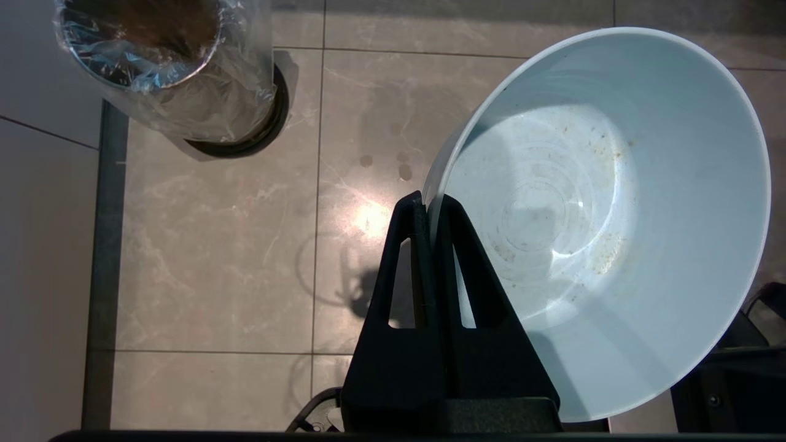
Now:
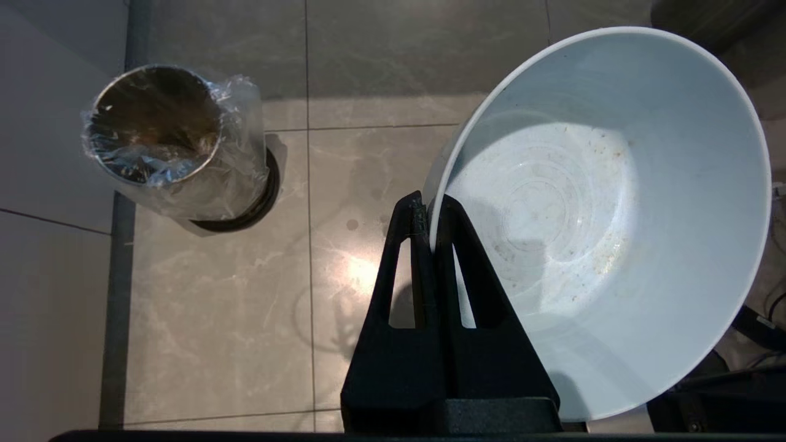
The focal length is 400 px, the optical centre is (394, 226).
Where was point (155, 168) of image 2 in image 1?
[141, 69]
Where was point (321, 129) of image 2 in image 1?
[338, 50]
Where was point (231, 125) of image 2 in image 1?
[232, 25]
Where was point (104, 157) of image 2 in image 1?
[80, 50]
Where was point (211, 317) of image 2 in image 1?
[208, 248]
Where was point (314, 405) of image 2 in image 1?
[313, 348]
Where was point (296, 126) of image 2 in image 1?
[310, 44]
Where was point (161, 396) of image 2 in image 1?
[153, 326]
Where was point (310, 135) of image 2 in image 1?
[325, 56]
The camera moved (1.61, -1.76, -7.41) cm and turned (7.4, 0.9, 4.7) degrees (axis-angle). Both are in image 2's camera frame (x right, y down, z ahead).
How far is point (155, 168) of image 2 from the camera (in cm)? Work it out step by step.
Same point in image 1: (141, 69)
Lens distortion: small
With the camera's turn undone = (141, 69) rotated by (-7.4, -0.9, -4.7) degrees = (132, 145)
Parallax in x = 132 - 155 = -23 px
Pixels from centre = 132 - 394 = -262 px
Depth = (focal length * move right - pixels from centre * move ahead) / parallax = (400 * 1.61 - (-262) * (-7.41)) / (-23) = (644 - 1941.42) / (-23) = -1297.42 / (-23) = 56.4 cm
